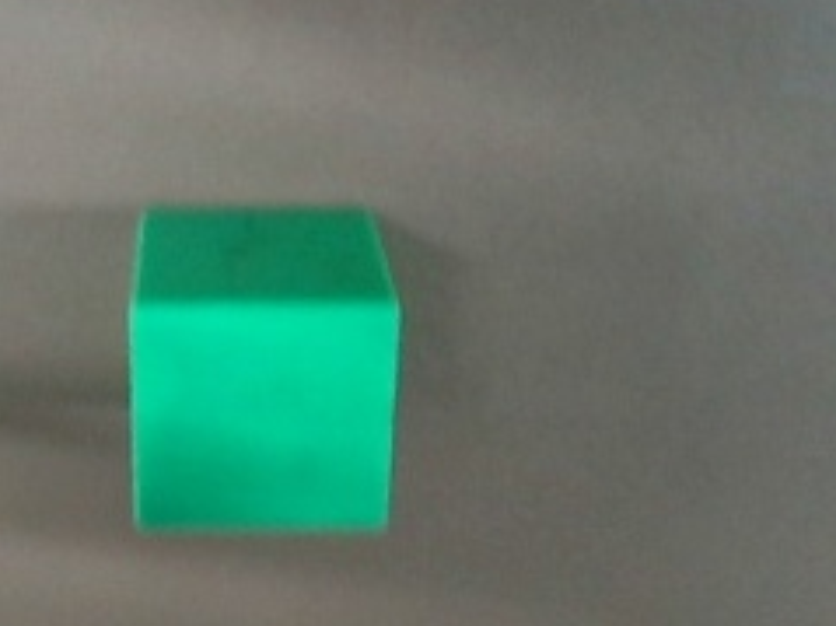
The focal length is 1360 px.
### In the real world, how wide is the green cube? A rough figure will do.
about 3 centimetres

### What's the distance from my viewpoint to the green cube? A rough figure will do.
about 17 centimetres

